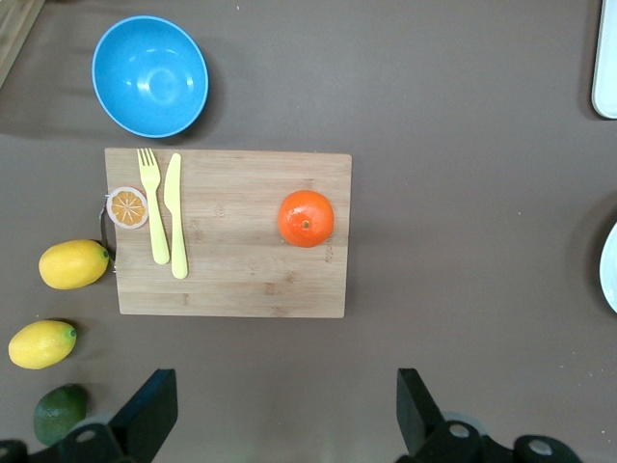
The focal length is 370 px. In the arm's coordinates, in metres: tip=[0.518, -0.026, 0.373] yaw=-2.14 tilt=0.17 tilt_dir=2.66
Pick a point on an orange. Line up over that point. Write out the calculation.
Orange: at (305, 212)
Spot straight below the gripper: (299, 223)
Offset right in the picture ~ 0.008 m
Offset up in the picture ~ 0.013 m
Picture right, in the arm's axes = (cos(yaw), sin(yaw)) = (cos(-2.14), sin(-2.14)) = (-0.539, -0.842)
Picture up, in the arm's axes = (-sin(yaw), cos(yaw)) = (0.842, -0.539)
Move = offset right * picture right + offset up * picture up = 0.008 * (-0.539, -0.842) + 0.013 * (0.842, -0.539) = (0.007, -0.014) m
New position = tip + move = (0.518, -0.026) + (0.007, -0.014) = (0.525, -0.040) m
Distance to move = sqrt(0.007**2 + (-0.014)**2) = 0.016 m
Lined up to begin with (within 0.02 m)? 0.016 < 0.02, so yes
